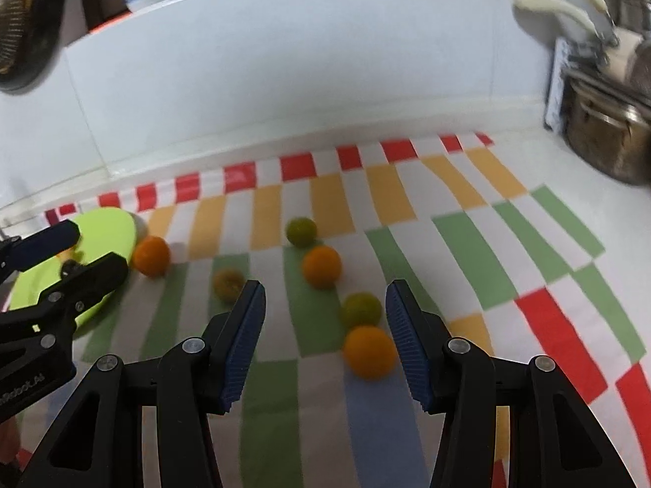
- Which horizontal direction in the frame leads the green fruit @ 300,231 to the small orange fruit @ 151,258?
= left
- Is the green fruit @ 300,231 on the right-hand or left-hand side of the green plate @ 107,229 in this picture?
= right
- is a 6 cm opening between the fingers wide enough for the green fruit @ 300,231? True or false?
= True
